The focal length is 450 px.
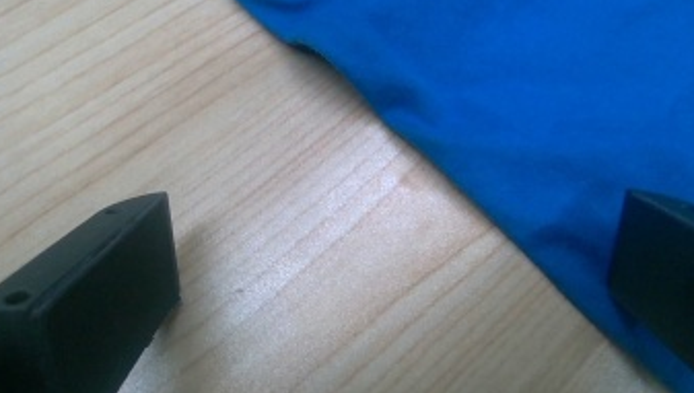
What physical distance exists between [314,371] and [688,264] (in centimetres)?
6.9

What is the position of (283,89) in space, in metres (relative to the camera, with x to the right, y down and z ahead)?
(-0.017, -0.028, 0.117)

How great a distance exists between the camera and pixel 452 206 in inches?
4.19

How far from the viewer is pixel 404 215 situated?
10.6cm

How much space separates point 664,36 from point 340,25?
0.08 meters

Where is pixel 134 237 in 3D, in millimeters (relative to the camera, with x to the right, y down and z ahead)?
(-34, 7, 71)

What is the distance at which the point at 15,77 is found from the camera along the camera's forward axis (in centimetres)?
11.6

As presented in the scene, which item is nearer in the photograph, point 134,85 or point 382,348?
point 382,348

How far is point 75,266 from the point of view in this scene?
0.197 ft

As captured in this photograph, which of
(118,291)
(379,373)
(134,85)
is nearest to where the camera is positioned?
(118,291)

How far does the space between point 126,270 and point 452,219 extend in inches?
2.73

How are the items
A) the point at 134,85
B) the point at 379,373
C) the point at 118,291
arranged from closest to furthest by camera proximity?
the point at 118,291 → the point at 379,373 → the point at 134,85

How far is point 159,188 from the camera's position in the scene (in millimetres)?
106

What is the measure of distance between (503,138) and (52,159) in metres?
0.11

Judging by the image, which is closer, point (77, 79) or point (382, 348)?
point (382, 348)

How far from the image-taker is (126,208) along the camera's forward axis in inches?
3.00

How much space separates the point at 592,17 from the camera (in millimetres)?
112

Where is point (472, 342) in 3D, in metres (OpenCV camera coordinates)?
(0.027, 0.031, 0.096)

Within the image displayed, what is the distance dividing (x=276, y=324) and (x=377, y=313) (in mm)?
22

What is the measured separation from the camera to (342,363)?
9.4 cm

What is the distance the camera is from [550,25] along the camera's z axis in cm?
11.1

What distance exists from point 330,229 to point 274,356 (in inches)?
1.18
